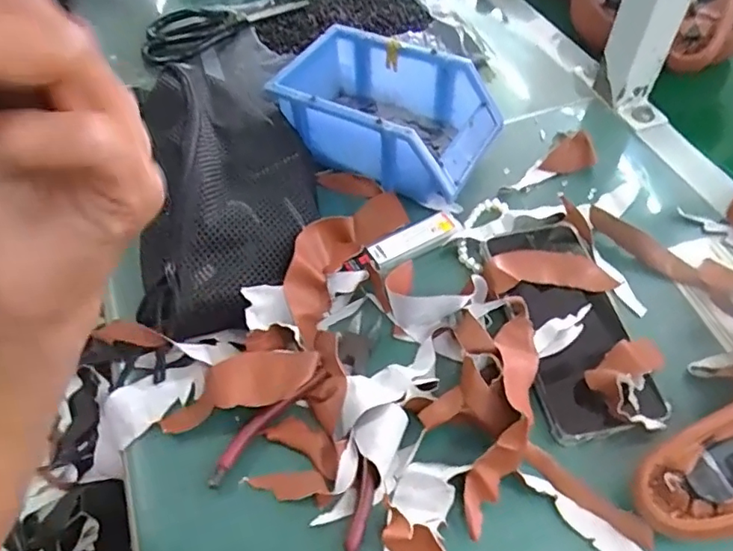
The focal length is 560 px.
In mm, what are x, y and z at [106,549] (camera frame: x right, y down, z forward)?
(-372, 391, 802)

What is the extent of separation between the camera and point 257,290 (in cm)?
39.5

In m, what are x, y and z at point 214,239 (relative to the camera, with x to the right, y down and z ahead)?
(-0.109, -0.026, 0.402)

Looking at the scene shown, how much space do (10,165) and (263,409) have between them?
0.233 m

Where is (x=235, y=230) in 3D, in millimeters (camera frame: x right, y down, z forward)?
(-94, -32, 405)

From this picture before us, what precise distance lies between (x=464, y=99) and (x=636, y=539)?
0.366 metres

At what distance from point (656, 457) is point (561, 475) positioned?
54 mm

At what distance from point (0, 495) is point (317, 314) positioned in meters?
0.219

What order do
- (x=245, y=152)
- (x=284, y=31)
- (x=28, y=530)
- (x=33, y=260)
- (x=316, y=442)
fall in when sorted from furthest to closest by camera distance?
1. (x=28, y=530)
2. (x=284, y=31)
3. (x=245, y=152)
4. (x=316, y=442)
5. (x=33, y=260)

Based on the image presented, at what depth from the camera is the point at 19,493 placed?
23.5cm

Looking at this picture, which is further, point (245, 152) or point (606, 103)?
point (606, 103)

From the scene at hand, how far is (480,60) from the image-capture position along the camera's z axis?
63.6cm

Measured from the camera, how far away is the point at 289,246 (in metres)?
0.413

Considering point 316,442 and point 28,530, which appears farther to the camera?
point 28,530

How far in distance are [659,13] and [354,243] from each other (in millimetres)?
347

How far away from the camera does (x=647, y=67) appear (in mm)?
542

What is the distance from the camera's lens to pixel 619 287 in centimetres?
41.1

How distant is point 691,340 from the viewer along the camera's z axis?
0.427 m

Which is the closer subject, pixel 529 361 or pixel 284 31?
pixel 529 361

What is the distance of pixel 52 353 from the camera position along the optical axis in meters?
0.210

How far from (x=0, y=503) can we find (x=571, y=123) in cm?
54.7

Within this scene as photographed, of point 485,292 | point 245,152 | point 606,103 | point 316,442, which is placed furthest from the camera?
point 606,103

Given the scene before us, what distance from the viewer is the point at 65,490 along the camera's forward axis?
0.809 meters
